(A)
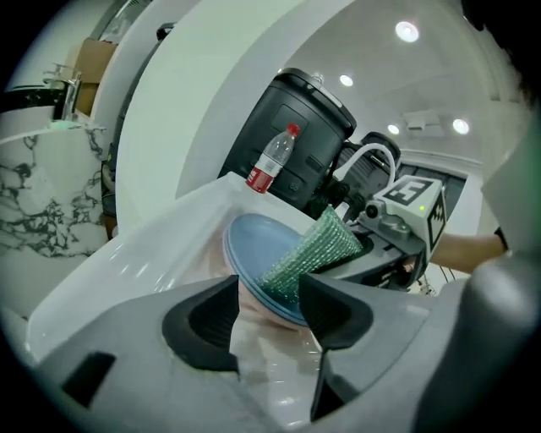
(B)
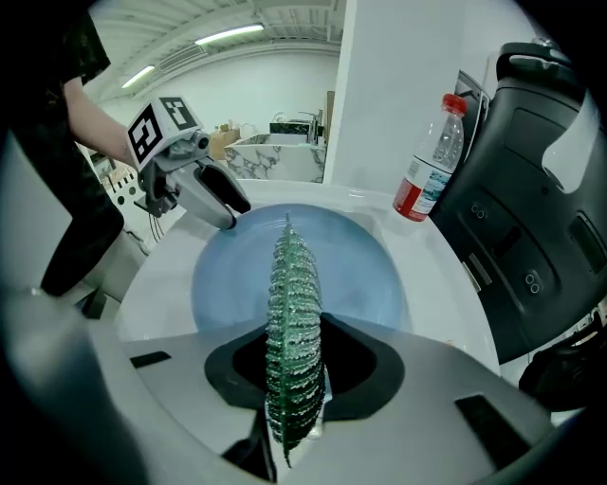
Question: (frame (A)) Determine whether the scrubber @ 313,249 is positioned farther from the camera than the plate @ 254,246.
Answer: no

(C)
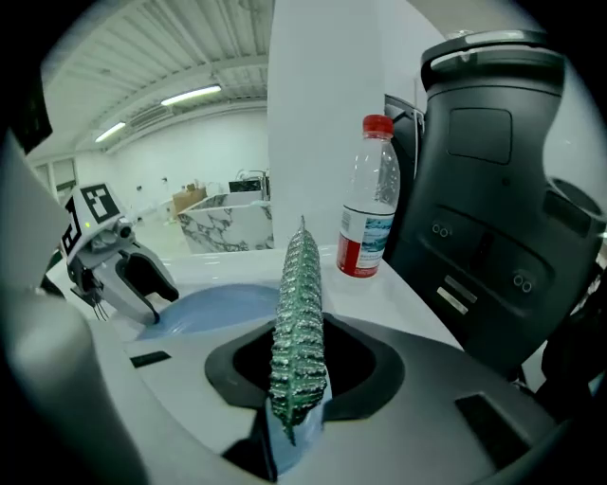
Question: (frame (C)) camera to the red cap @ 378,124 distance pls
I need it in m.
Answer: 0.11 m

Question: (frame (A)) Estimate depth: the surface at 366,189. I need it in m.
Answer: 0.77 m

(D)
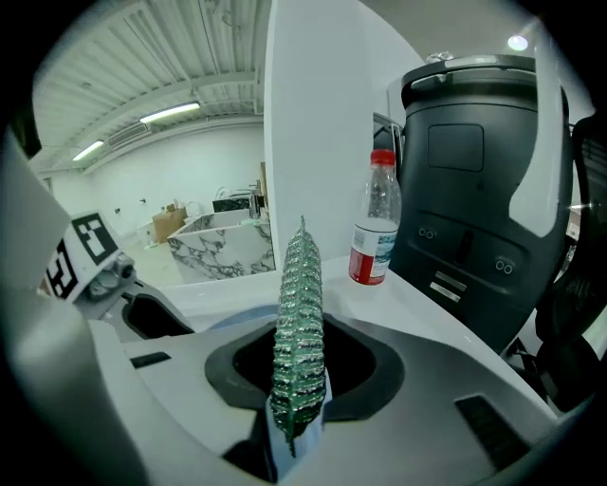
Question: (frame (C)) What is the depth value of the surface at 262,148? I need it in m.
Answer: 3.05 m

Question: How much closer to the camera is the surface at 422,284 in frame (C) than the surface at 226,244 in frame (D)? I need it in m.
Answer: 0.22 m

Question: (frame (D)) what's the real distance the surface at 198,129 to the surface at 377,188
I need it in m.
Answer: 4.38 m

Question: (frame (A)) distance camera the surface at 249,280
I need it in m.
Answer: 0.13 m

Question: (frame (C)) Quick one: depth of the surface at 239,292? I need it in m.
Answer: 0.20 m

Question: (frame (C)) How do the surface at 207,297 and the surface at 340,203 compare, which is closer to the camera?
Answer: the surface at 207,297

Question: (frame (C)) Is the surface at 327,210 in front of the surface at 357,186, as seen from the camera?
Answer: no

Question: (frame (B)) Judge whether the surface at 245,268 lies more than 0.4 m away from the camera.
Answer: no

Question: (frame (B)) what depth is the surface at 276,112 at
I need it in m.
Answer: 2.61 m

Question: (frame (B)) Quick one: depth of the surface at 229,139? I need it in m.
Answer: 2.58 m

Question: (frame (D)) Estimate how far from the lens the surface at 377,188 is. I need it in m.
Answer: 0.17 m

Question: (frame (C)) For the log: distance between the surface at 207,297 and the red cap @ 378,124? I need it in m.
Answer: 0.30 m

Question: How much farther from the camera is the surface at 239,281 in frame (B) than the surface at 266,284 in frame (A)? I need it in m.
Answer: 0.05 m

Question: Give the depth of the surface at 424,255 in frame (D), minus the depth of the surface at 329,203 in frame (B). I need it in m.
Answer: 0.09 m

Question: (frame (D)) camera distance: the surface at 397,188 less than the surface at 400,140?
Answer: yes

